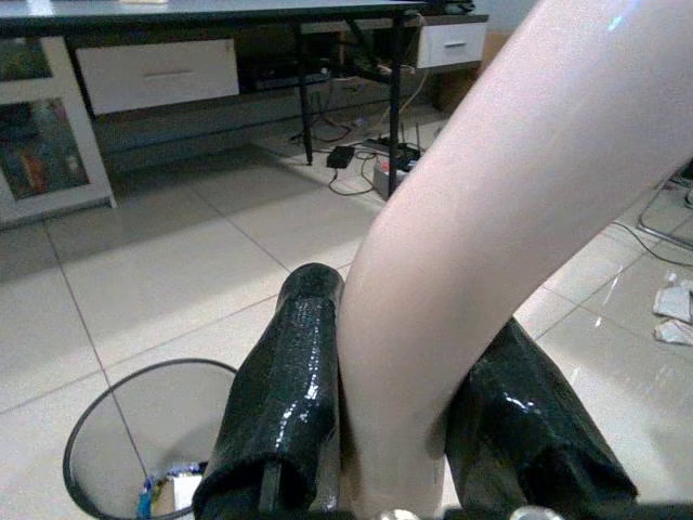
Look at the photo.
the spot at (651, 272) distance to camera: 1.14 metres
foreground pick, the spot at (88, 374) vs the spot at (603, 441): the spot at (603, 441)
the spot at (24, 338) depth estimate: 0.95 metres
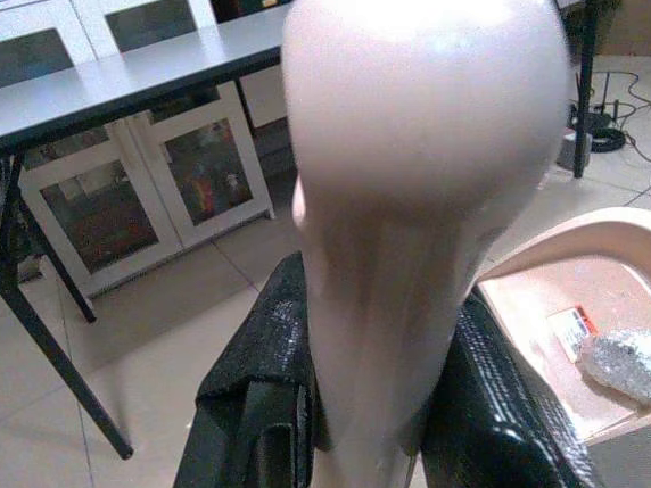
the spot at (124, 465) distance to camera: 0.86 metres
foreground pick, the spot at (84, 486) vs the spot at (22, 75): the spot at (84, 486)
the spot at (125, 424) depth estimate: 0.94 metres
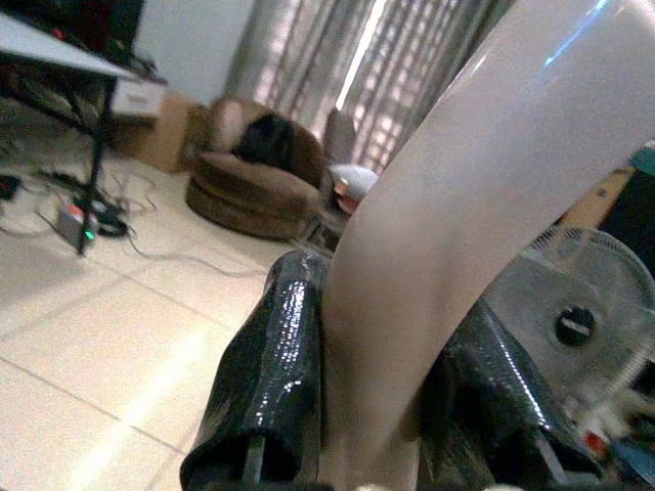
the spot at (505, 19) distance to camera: 0.06 metres
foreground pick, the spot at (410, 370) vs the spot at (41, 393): the spot at (410, 370)
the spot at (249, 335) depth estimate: 0.06 metres
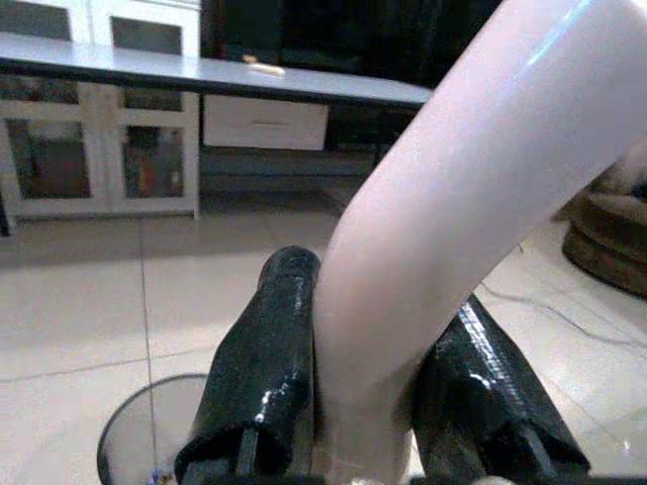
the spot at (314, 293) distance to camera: 0.07 metres
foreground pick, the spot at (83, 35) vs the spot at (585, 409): the spot at (585, 409)
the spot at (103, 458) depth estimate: 0.51 metres
